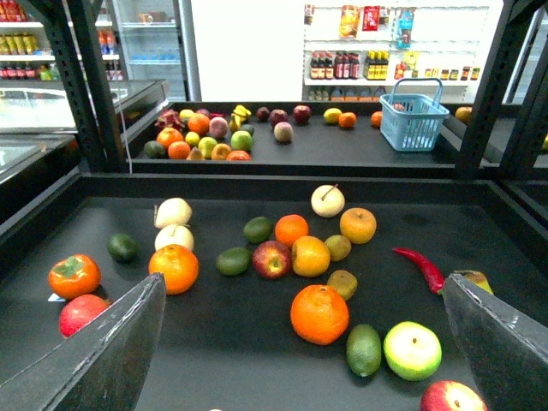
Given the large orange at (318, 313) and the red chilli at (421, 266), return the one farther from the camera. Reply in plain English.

That would be the red chilli.

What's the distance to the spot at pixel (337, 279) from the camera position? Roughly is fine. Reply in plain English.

Approximately 65 cm.

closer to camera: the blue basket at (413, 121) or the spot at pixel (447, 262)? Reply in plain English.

The closer one is the spot at pixel (447, 262).

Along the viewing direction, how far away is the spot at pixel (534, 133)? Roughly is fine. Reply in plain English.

91 cm from the camera.

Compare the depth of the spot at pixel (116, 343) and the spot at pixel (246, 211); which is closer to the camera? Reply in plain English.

The spot at pixel (116, 343) is in front.

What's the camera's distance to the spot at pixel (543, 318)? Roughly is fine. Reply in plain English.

Roughly 62 cm from the viewpoint.

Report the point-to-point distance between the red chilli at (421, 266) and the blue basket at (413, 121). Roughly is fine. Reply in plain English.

About 73 cm, straight-line.

